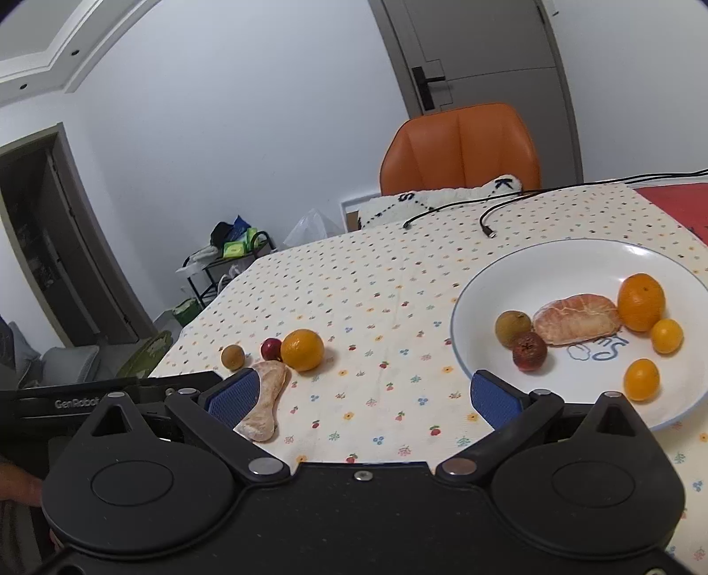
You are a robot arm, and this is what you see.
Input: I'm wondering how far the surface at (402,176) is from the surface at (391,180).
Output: Close to 1.4 in.
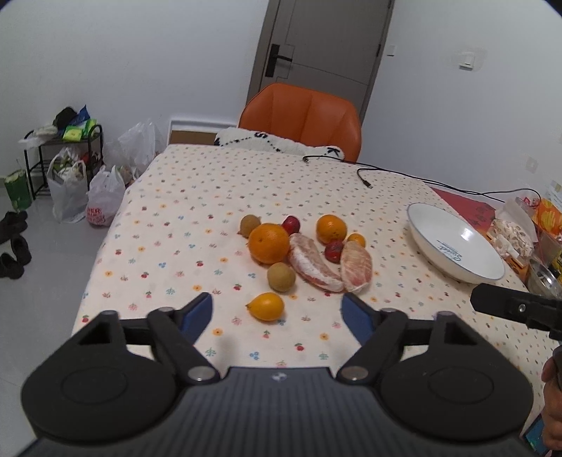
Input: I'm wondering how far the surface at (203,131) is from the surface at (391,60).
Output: Close to 55.5 in.
